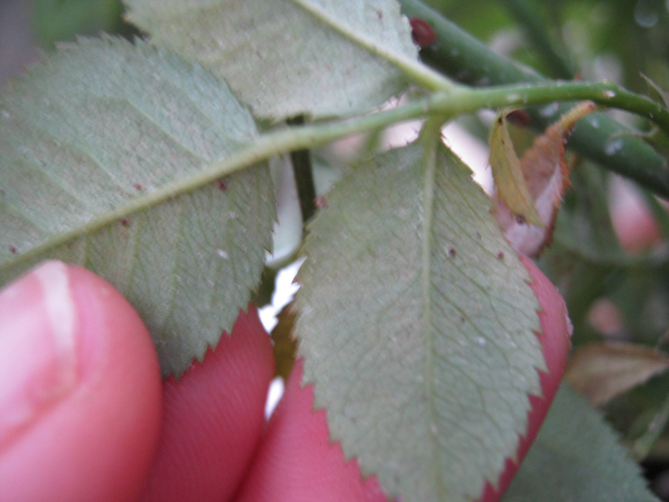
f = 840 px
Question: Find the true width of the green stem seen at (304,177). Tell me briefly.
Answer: Approximately 0.002 m.

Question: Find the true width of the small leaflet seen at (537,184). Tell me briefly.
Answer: Approximately 0.007 m.

